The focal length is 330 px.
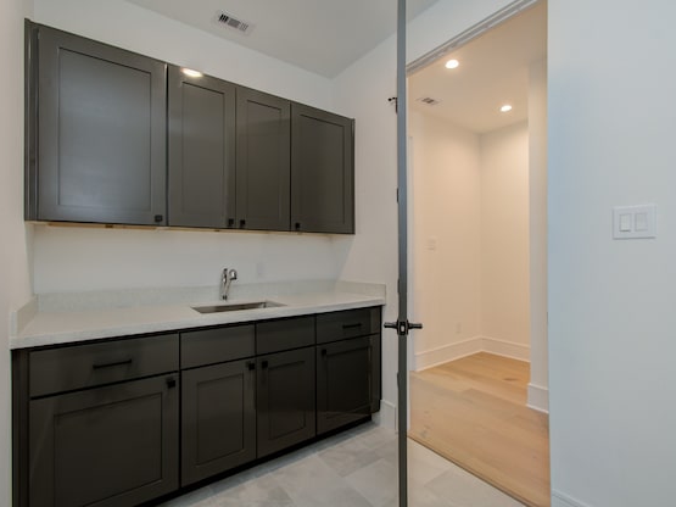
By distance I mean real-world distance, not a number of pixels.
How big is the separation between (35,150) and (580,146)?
7.92 feet

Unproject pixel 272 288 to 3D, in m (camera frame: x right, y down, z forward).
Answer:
(-0.51, 0.27, 2.59)

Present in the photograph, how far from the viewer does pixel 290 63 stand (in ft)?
8.99

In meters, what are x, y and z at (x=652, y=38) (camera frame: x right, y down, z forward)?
(1.16, -0.80, 1.24)

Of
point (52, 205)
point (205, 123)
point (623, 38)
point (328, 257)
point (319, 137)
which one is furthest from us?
point (328, 257)

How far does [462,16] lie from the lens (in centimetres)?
191

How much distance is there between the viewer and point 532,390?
8.80 feet

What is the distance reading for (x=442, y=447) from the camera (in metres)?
2.12

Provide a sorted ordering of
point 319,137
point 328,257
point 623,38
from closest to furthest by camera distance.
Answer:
point 623,38
point 319,137
point 328,257

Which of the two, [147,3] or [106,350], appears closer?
[106,350]

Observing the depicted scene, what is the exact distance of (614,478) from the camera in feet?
4.38

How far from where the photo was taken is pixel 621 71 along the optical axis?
132 cm

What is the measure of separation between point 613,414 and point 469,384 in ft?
6.24

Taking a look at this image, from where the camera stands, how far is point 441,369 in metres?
3.55

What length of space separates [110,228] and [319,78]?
207 cm

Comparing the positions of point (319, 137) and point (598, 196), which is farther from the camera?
point (319, 137)

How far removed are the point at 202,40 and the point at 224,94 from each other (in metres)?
0.62

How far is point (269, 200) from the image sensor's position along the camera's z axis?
2.27 metres

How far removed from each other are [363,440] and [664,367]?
1.64 m

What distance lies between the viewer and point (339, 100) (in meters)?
2.92

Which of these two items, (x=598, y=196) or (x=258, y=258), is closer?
(x=598, y=196)

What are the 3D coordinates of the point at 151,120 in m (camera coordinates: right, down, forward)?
(-1.01, -0.73, 1.81)

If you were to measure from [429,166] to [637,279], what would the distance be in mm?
2615
